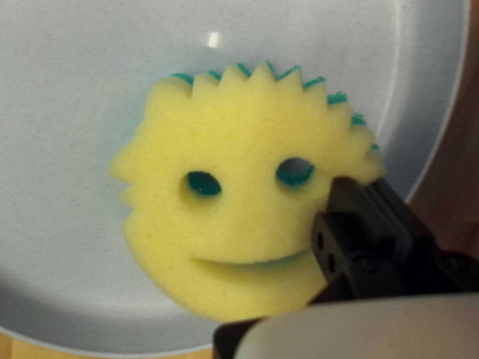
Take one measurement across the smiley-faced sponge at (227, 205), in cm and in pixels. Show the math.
True size: about 9.8 cm
Edge pixels: (177, 303), (299, 67)
Size in the image = sqrt((299 - 177)^2 + (303 - 67)^2) = 266 px
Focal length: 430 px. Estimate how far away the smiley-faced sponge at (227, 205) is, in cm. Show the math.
Distance = focal length * true size / size in the image = 430 * 9.8 / 266 = 15.8 cm
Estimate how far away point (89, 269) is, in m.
0.215
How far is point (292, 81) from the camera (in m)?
0.139
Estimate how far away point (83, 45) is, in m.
0.171
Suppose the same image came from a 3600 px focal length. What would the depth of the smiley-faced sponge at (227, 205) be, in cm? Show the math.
Distance = focal length * true size / size in the image = 3600 * 9.8 / 266 = 132.6 cm
